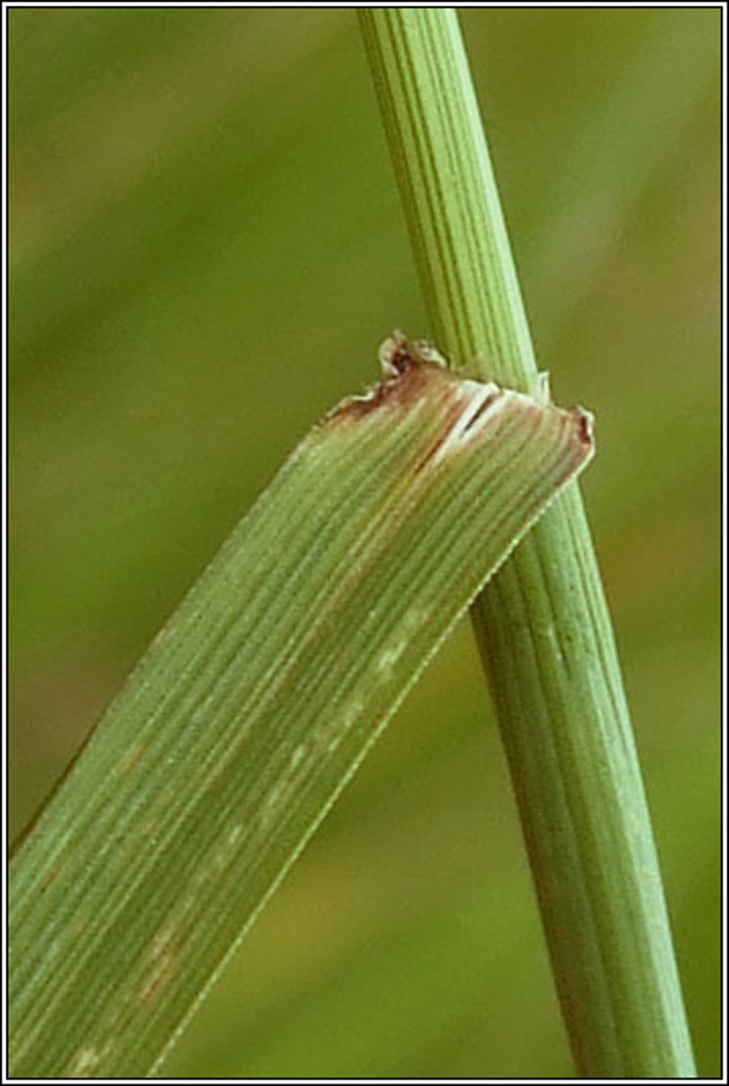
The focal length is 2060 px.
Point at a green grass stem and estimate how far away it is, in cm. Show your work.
Position in the image: (540, 595)
Endpoints: (410, 9), (646, 1076)
Size in pixels = sqrt((646 - 410)^2 + (1076 - 9)^2) = 1093 px
Physical size ≈ 2.4 cm
Distance from the camera = focal length * physical size / size in pixels = 2060 * 2.4 / 1093 = 4.5 cm
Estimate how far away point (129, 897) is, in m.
0.042
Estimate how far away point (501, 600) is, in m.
0.045
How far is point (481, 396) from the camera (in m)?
0.043
